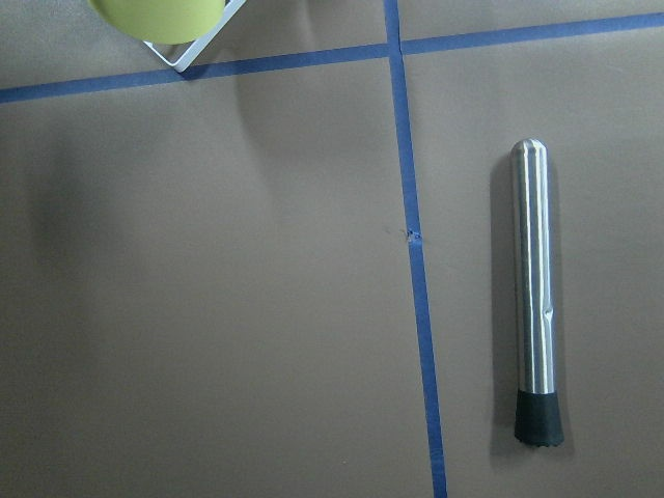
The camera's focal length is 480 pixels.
Input: Depth to the spot at column 585, row 378, please. Report lengths in inches. Tell me briefly.
Output: I'd say 14 inches.
Input: Depth to the spot at column 337, row 150, please. Report lengths in inches. Tell me briefly.
Output: I'd say 14 inches.
Input: Depth to the spot at column 643, row 141, please. Report lengths in inches. Tell me briefly.
Output: I'd say 13 inches.
Input: Depth to the spot at column 411, row 217, please. Report lengths in inches. Tell me briefly.
Output: I'd say 14 inches.
Input: Depth to the spot at column 509, row 406, please. Report lengths in inches. Tell me briefly.
Output: I'd say 14 inches.
